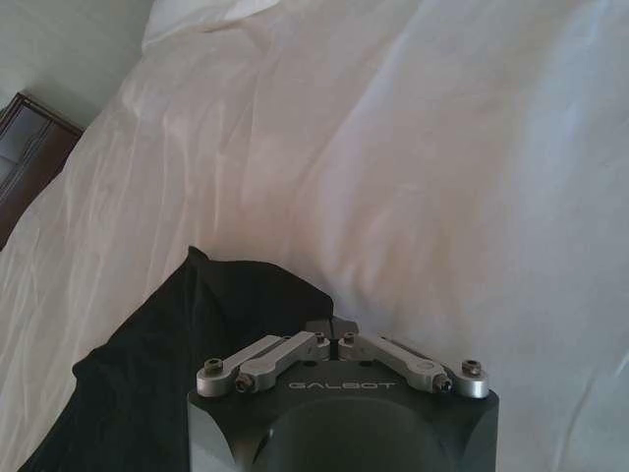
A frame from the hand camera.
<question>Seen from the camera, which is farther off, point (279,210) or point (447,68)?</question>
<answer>Point (279,210)</answer>
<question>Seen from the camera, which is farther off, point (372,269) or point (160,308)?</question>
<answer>Point (160,308)</answer>
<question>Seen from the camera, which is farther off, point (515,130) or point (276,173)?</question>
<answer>Point (276,173)</answer>
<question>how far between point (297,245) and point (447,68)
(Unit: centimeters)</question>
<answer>16.1 centimeters</answer>
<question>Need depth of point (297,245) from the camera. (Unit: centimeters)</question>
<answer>28.1 centimeters</answer>
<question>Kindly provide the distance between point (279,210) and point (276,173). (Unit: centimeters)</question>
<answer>4.1 centimeters</answer>
